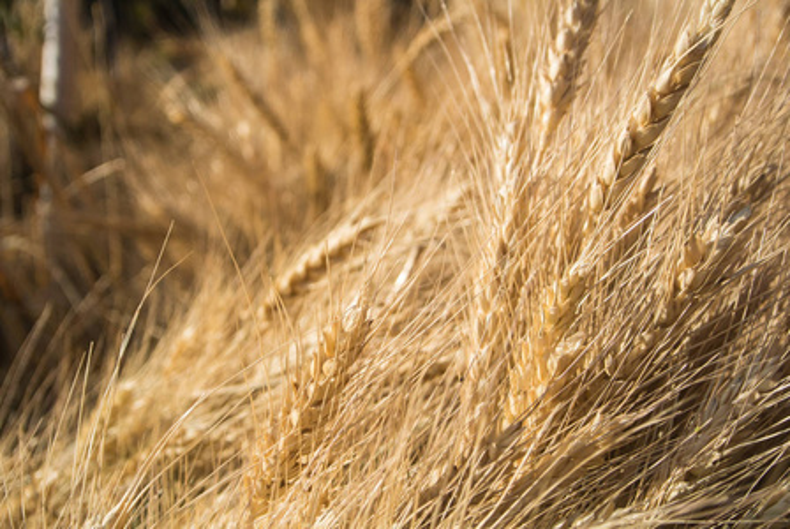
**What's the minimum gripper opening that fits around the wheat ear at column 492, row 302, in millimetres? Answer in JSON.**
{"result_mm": 11}

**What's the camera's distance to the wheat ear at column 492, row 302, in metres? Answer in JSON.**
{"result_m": 0.246}

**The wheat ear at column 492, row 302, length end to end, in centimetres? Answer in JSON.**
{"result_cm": 9.0}

